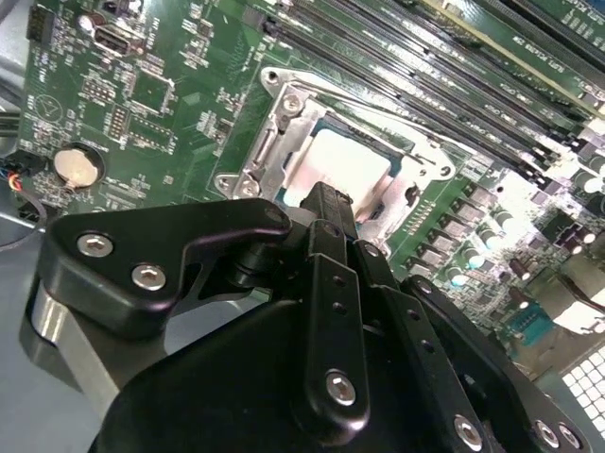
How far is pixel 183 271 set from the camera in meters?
0.076

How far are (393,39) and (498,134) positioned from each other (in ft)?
0.221

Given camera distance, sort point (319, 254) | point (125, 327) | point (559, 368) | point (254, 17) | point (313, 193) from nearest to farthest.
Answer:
point (125, 327) → point (319, 254) → point (254, 17) → point (313, 193) → point (559, 368)

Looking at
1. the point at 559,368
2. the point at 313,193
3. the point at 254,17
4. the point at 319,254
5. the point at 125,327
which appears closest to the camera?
the point at 125,327

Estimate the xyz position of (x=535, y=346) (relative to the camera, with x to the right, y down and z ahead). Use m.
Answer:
(0.144, 0.075, 0.228)

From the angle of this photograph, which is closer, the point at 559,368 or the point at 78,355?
the point at 78,355

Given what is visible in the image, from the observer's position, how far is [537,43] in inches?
6.08

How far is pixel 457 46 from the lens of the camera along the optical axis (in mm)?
155

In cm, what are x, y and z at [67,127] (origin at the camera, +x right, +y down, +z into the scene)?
(-11.0, -4.6, 17.4)

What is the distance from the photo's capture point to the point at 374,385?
0.250ft

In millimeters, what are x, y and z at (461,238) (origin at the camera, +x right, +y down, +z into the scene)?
(89, 8, 206)

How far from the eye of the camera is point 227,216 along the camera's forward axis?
100 millimetres

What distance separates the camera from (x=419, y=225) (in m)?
0.202

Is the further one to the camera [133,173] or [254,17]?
[133,173]

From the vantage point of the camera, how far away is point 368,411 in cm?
6.2

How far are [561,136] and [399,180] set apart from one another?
0.244 feet

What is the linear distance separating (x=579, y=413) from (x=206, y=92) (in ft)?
0.810

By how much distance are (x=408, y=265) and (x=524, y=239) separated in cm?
6.5

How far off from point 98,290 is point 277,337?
0.035 metres

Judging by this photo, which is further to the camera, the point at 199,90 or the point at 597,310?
the point at 597,310

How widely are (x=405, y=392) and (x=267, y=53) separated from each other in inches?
5.50

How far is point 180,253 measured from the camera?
3.12 inches

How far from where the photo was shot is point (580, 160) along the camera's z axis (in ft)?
0.608
